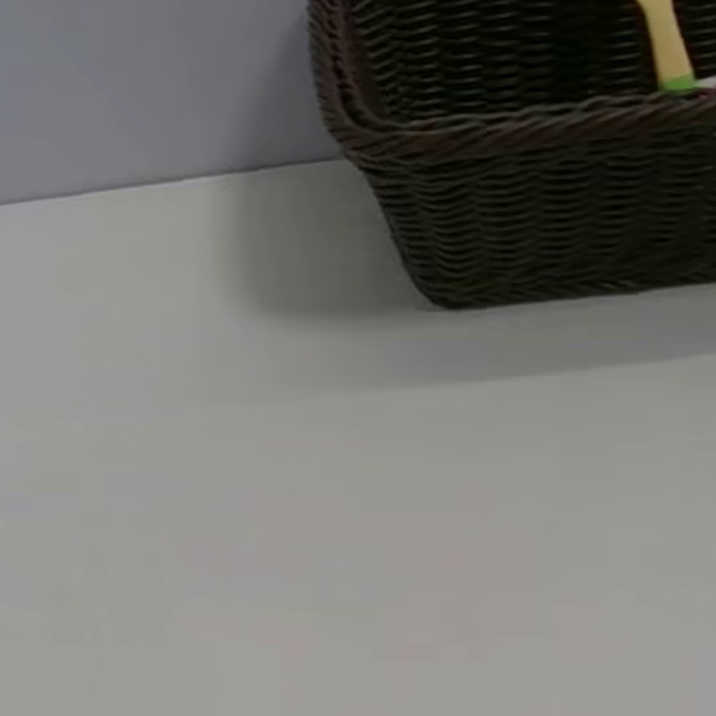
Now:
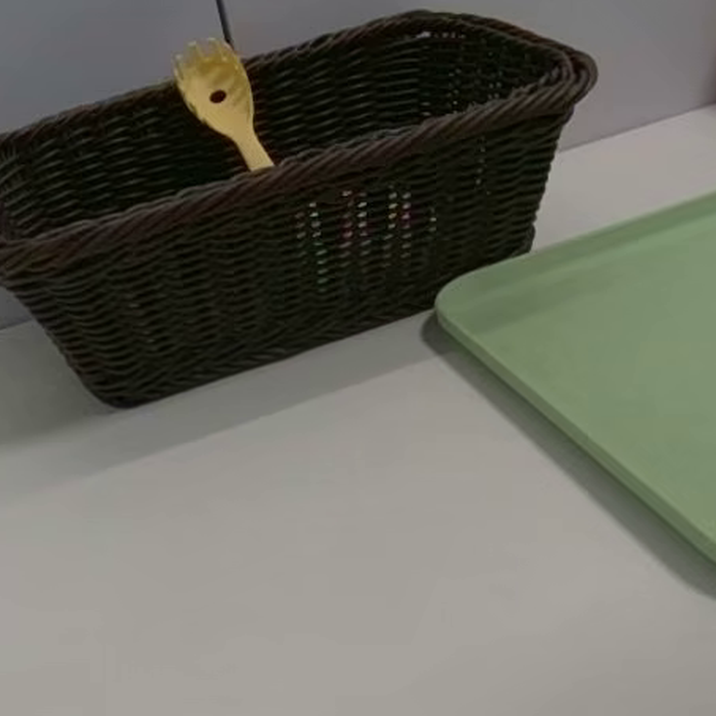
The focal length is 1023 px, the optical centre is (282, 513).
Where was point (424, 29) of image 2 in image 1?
out of view
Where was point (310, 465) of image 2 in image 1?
[646, 448]
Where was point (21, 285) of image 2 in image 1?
[376, 170]
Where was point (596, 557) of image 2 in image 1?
out of view
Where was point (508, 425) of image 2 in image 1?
out of view
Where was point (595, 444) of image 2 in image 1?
out of view
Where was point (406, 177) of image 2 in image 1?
out of view
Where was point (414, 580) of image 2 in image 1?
out of view
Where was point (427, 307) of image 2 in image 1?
out of view
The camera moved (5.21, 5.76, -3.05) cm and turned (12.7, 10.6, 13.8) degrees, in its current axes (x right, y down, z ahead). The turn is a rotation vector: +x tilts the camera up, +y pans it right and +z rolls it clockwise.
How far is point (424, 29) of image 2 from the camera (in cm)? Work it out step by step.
In image 1: out of view, so can't triangulate
Depth by eye ≈ 57.7 cm
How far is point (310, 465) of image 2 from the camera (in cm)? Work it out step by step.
In image 1: (646, 448)
Lens distortion: small
Corrected for the turn = (646, 448) rotated by (-12.7, -10.6, -13.8) degrees = (448, 613)
Shift in y = 613 - 465 = 148 px
Pixels from centre = 613 - 513 = 100 px
Depth = (focal length × move down - pixels from centre × move ahead) / shift = (1023 × 5.76 - 100 × (-3.05)) / 148 = (5892.48 - (-305)) / 148 = 6197.48 / 148 = 41.9 cm
